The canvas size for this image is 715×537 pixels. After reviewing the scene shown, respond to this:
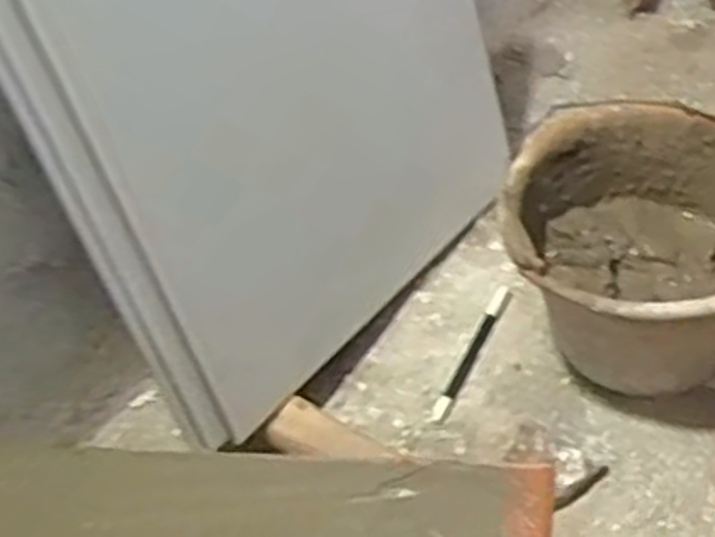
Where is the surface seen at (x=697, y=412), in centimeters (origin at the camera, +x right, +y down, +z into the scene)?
(27.6, 11.9, 79.0)

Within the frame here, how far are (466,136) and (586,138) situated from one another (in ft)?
0.51

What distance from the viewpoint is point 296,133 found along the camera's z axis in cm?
82.5

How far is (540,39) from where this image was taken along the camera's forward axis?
1.24m

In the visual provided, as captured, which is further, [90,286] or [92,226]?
[90,286]

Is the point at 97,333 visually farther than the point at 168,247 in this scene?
Yes

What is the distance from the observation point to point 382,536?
0.56 metres

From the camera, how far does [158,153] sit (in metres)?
0.73

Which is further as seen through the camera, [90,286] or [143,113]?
[90,286]

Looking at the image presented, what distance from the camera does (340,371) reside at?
0.90 metres

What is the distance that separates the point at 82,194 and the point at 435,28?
367mm

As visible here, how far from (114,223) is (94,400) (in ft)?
0.72

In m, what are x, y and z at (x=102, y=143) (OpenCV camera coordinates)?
(-0.151, -0.079, 0.705)

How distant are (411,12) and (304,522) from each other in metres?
0.50

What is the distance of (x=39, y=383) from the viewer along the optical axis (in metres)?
0.83

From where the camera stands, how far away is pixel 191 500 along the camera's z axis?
1.998 feet

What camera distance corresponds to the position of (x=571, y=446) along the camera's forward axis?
2.590 ft

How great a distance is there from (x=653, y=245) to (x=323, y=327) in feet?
0.97

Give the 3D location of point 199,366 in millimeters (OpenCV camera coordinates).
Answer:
(-107, 72, 799)

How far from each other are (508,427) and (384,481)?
273 millimetres

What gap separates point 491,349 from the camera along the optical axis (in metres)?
0.89
